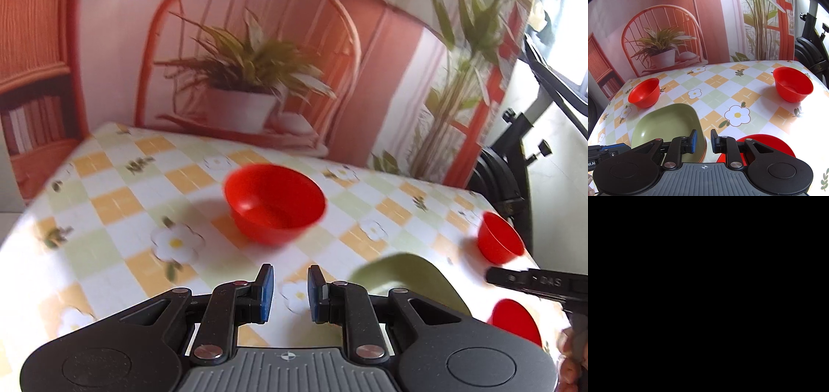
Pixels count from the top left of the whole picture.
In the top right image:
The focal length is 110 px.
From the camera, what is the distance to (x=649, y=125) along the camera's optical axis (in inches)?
8.09

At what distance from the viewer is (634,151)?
64mm

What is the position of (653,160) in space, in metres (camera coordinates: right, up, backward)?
(-0.032, -0.036, -0.062)

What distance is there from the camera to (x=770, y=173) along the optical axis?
0.043 metres

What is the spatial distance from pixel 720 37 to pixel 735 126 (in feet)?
1.397

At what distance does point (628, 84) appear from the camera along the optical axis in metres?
0.497

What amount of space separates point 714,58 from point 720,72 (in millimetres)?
207

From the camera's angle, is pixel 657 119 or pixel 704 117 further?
pixel 704 117

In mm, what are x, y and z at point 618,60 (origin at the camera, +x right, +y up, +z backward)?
(-479, 255, -464)

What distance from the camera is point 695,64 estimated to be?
55.0cm

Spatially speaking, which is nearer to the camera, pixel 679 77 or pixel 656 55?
pixel 679 77

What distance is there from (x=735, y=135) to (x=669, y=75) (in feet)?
1.159

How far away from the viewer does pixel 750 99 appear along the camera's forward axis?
25.6 cm

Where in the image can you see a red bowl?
(774, 142)

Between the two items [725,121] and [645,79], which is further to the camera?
[645,79]

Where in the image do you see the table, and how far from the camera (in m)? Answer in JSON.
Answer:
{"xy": [723, 90], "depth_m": 0.298}

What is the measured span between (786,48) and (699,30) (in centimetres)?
46.2

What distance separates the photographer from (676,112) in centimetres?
21.0

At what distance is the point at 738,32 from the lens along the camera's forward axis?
42.2 centimetres
